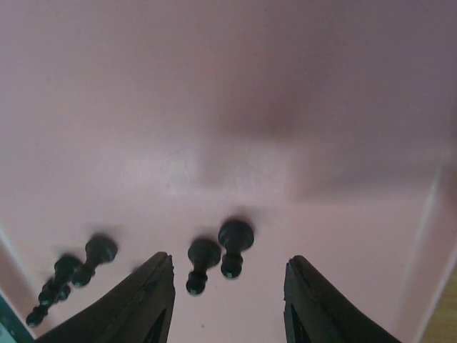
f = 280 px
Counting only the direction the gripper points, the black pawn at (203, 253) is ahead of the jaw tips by 2.7 cm.
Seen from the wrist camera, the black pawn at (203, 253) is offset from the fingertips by 1.3 cm to the left.
